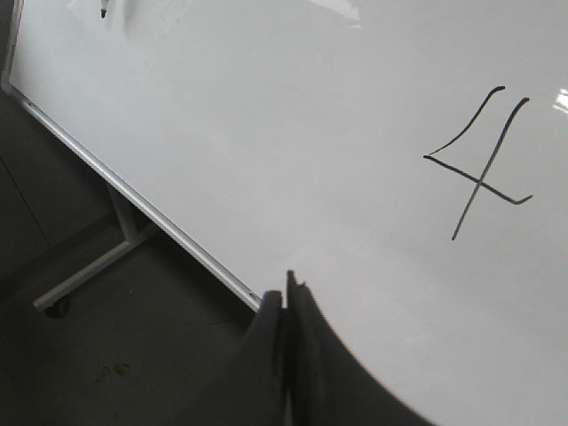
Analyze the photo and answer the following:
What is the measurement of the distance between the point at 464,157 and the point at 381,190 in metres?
0.075

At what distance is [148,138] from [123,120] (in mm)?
52

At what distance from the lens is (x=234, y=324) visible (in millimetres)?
1253

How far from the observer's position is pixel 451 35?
0.347 meters

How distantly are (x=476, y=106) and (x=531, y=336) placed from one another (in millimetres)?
183

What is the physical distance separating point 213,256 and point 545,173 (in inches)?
13.70

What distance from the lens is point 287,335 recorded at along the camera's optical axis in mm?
89

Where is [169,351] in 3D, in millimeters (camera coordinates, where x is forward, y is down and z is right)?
(1186, 399, -302)

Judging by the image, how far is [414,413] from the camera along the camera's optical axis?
6.4 cm

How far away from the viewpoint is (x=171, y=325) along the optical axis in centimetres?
123.6

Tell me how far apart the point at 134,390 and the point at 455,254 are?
100.6 centimetres

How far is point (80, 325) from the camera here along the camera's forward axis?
1223 mm

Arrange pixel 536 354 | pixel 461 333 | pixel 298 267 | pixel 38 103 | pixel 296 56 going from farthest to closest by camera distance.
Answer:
pixel 38 103 → pixel 298 267 → pixel 296 56 → pixel 461 333 → pixel 536 354

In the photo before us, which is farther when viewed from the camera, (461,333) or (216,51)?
(216,51)

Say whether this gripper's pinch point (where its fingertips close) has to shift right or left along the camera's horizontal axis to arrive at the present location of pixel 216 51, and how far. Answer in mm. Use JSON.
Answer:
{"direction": "left", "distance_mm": 73}

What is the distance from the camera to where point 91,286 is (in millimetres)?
1302

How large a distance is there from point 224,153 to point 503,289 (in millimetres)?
306

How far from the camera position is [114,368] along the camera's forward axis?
114.9 cm

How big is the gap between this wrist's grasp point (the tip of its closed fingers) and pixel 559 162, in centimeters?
28.9

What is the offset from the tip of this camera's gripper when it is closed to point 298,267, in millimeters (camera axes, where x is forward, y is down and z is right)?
(340, 36, 15)

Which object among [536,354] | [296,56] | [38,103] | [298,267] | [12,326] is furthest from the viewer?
[12,326]

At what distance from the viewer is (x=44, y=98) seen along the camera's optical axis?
2.193 feet

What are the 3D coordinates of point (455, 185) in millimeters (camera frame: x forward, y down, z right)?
(359, -15, 143)

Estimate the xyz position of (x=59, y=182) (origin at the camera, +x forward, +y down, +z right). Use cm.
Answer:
(109.9, -5.1, -55.4)

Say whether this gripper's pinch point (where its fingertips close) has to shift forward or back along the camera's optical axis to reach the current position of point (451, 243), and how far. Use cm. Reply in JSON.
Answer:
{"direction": "forward", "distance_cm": 25.1}

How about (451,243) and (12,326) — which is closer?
(451,243)

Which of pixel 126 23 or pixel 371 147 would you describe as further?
pixel 126 23
